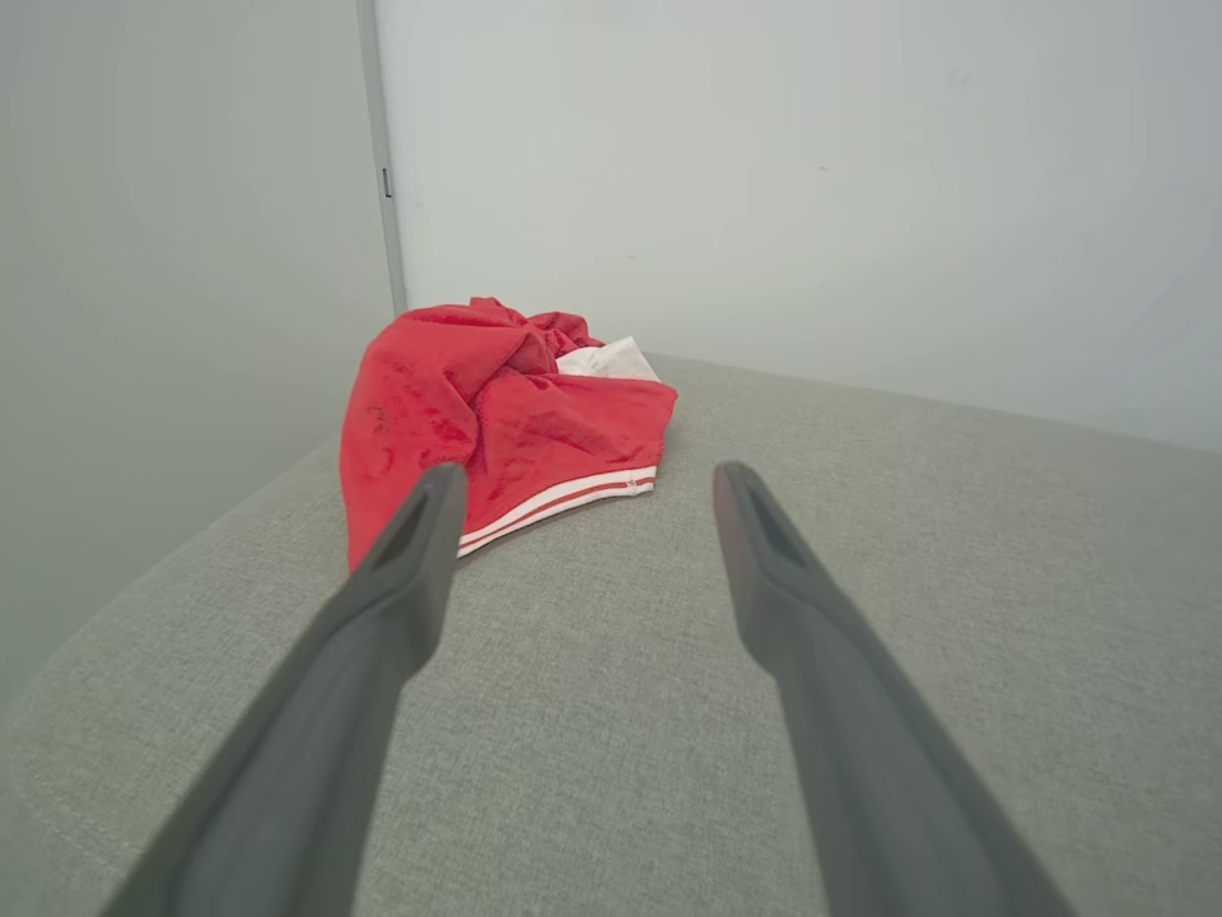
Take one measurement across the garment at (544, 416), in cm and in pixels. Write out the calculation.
Physical span: about 19.4 cm
Endpoints: (341, 442), (673, 400)
Span in the image = sqrt((673 - 341)^2 + (442 - 400)^2) = 335 px
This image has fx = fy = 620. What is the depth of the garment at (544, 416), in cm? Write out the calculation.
Depth = focal length * physical span / span in the image = 620 * 19.4 / 335 = 35.9 cm
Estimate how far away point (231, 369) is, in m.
0.67
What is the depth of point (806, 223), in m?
0.68
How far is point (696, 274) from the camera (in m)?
0.75
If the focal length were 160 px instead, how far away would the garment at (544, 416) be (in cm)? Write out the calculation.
Depth = focal length * physical span / span in the image = 160 * 19.4 / 335 = 9.3 cm
